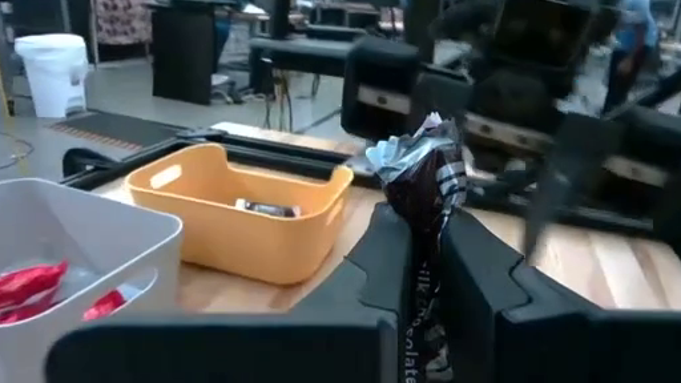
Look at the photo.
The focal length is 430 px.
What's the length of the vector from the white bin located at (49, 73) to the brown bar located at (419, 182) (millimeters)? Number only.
4200

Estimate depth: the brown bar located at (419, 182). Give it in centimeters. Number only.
9.6

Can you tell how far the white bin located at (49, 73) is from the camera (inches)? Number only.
131.6

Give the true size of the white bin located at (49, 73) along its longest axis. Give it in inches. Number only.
26.1

